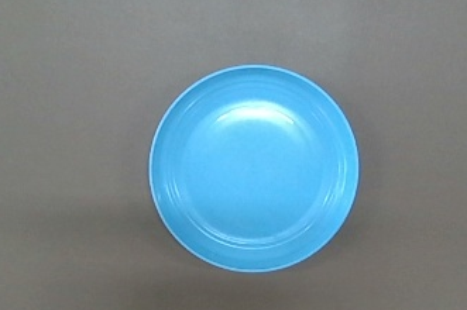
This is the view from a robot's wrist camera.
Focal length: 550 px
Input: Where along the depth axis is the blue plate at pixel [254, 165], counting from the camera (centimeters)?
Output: 53.3 centimeters
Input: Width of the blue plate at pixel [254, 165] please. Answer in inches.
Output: 7.7 inches
